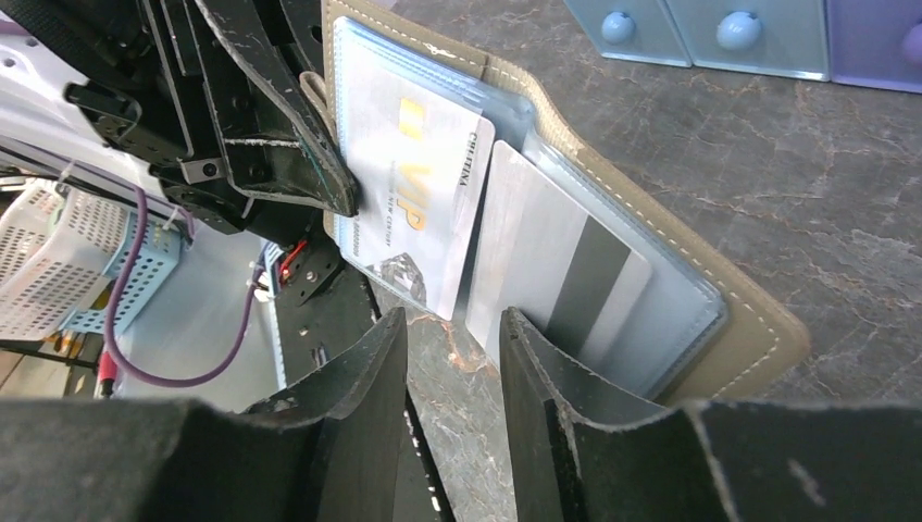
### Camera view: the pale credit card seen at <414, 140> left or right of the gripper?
Hmm, left.

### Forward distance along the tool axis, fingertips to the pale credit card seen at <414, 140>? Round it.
0.03 m more.

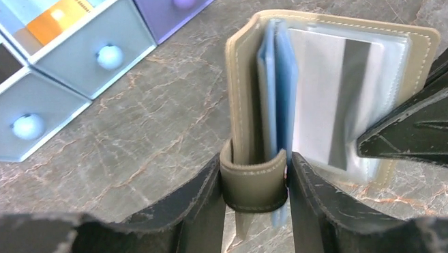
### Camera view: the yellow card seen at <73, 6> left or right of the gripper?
Hmm, left.

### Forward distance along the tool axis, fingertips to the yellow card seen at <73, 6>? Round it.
0.17 m more.

